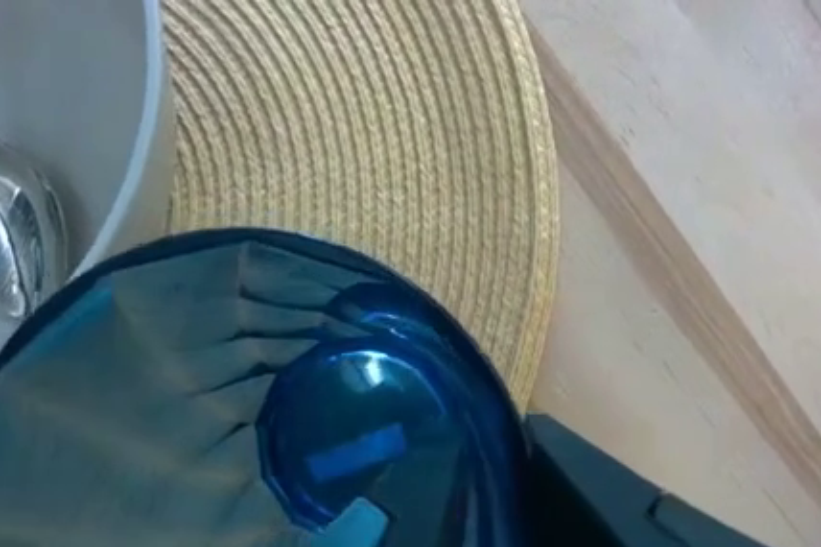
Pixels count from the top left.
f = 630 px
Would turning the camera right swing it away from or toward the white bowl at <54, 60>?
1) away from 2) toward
1
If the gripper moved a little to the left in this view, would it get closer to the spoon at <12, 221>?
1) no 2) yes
2
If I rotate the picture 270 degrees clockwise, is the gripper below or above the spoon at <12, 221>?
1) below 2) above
2
